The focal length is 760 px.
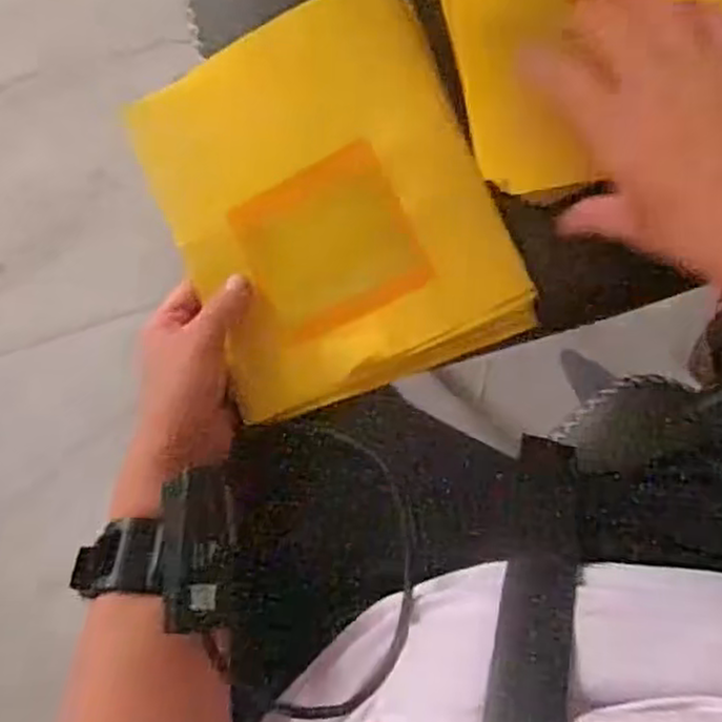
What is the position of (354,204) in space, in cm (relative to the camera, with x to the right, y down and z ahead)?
(-0.2, -10.2, 47.8)

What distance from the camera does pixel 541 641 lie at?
32.3cm

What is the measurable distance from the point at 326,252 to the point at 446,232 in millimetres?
77

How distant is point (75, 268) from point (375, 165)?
0.84 meters

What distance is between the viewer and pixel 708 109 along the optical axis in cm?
28.7

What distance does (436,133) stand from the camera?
18.36 inches

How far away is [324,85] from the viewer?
47.0cm

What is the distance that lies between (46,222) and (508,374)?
2.392 feet

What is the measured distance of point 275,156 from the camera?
1.550 ft

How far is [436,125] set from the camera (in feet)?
1.53

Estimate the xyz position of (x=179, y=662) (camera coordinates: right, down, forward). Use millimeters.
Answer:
(-81, 136, 367)

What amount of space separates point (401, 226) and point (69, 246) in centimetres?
85.1

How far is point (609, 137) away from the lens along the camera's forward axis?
12.62 inches

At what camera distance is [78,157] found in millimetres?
1159

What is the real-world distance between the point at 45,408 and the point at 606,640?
109.5 centimetres

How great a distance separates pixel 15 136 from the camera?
3.698 feet

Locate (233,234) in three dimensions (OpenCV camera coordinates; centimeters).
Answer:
(-7.6, -8.1, 47.2)
